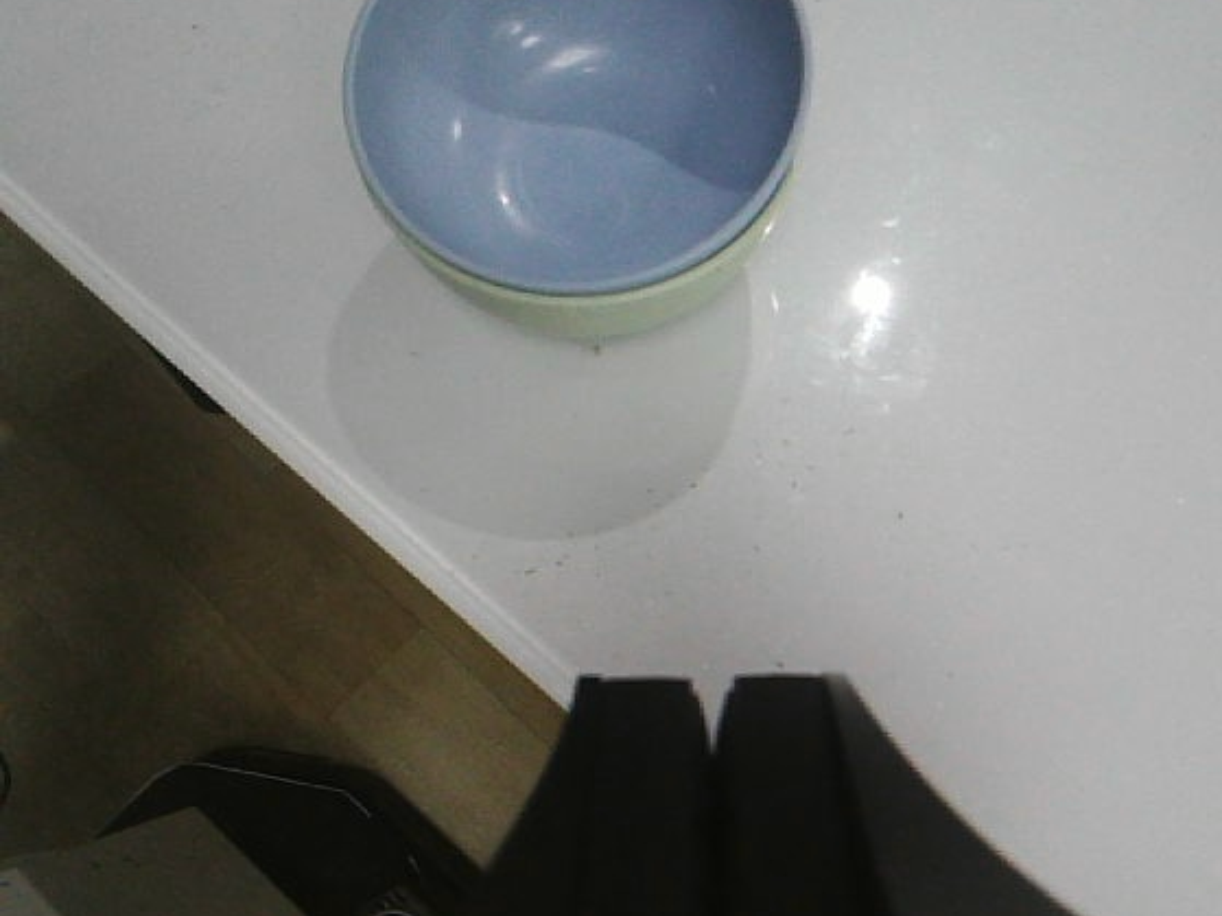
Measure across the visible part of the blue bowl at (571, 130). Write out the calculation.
Actual size: about 12.9 cm
Edges: (348, 131), (796, 131)
Size in the image = 796 - 348 = 448 px
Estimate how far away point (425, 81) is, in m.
0.343
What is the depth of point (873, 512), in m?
0.339
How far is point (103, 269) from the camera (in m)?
0.368
